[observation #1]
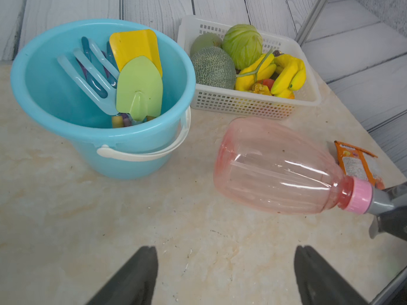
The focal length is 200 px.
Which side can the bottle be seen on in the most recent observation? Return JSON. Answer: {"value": "right"}
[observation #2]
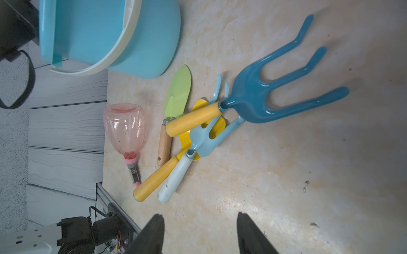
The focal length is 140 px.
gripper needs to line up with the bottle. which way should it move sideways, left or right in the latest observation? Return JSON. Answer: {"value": "left"}
